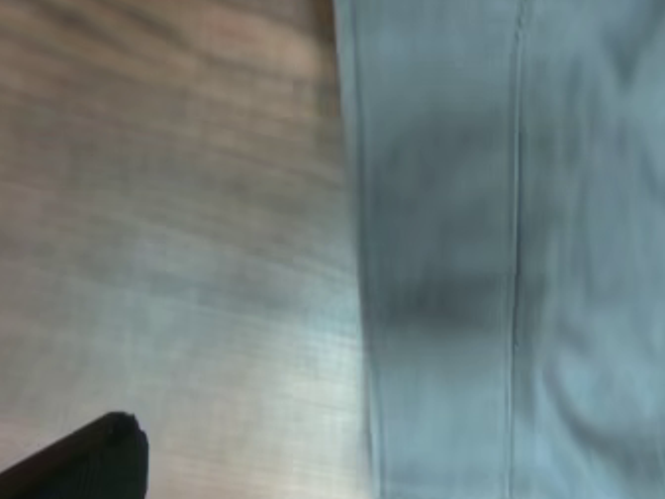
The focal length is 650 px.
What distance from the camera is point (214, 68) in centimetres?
15.1

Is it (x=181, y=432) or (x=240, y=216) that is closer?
(x=240, y=216)

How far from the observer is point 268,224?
17.0 cm

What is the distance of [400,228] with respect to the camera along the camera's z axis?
6.66 inches

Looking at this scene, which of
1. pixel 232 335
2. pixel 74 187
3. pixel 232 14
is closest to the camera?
pixel 232 14

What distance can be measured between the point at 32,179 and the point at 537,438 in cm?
16.3

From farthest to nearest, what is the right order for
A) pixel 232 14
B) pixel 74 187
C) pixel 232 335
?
pixel 232 335 → pixel 74 187 → pixel 232 14

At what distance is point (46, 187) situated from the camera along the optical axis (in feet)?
0.544

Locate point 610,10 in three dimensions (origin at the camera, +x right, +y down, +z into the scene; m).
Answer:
(0.065, -0.056, 0.141)

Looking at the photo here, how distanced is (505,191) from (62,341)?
4.99 inches

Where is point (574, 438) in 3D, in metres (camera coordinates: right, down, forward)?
(0.079, 0.062, 0.203)

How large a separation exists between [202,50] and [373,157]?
1.83 inches

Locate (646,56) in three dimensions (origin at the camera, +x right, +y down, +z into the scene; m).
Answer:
(0.076, -0.047, 0.146)

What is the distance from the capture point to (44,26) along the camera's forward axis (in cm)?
14.8

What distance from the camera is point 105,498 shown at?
9.1cm

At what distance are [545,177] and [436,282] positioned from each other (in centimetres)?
4.1

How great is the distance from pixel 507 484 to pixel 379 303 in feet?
0.280

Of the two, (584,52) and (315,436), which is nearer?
(584,52)

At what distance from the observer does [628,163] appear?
0.521ft

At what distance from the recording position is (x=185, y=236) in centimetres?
17.2

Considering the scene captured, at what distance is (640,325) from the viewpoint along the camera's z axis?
7.14 inches

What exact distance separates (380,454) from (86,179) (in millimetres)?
119

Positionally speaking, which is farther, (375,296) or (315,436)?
(315,436)
